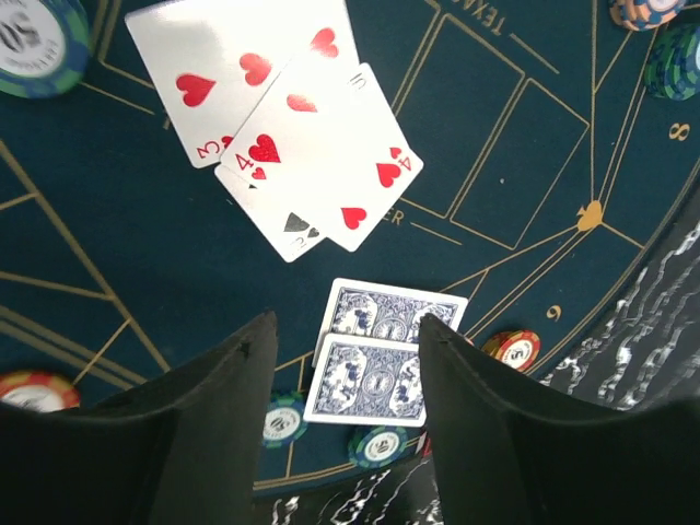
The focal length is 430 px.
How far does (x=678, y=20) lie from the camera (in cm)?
24.5

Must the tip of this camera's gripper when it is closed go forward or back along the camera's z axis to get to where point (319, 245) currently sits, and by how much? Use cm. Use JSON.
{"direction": "forward", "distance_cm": 8.6}

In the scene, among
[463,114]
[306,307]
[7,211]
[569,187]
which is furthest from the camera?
[569,187]

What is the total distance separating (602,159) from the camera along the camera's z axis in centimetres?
27.5

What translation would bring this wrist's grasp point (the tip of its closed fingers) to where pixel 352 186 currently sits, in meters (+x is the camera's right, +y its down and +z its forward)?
(0.003, -0.062, 0.076)

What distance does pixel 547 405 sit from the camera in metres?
0.072

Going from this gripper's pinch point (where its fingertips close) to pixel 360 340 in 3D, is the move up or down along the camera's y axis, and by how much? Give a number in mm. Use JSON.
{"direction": "down", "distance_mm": 26}

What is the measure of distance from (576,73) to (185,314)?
25.5cm

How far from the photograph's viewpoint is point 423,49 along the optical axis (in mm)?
206

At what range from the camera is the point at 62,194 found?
0.182 m

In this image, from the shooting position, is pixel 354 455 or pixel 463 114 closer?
pixel 463 114

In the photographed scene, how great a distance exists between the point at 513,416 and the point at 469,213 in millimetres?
209

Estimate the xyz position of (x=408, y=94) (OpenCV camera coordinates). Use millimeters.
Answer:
(29, -86, 214)

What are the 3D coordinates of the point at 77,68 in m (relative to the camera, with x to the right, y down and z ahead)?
(-0.096, -0.070, 0.149)

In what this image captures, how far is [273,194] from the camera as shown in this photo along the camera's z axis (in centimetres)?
21.3

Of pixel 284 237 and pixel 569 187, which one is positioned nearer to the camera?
pixel 284 237

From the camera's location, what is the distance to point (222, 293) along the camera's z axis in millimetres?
228

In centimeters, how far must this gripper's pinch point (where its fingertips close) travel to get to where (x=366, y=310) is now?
11.3

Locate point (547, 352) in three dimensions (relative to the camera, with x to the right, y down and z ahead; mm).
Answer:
(160, 70, 347)

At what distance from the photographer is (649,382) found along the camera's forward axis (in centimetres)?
43.9

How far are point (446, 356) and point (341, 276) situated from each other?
0.148 meters

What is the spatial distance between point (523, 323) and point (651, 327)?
0.549ft

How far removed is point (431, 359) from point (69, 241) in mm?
169

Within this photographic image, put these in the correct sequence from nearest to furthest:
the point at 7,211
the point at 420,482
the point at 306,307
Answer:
the point at 7,211
the point at 306,307
the point at 420,482

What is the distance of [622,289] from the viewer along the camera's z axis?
1.129 ft

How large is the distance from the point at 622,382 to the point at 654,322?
0.071 metres

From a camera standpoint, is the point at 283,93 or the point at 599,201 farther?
the point at 599,201
